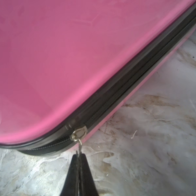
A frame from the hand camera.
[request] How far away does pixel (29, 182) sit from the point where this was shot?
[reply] 7.0 inches.
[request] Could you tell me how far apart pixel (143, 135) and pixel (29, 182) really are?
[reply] 8.5 inches.
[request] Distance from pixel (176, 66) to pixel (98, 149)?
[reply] 8.9 inches.
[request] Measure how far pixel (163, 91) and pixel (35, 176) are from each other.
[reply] 11.2 inches.
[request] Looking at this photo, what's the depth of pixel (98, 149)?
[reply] 7.8 inches.
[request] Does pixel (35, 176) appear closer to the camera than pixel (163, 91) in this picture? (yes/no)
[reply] Yes.
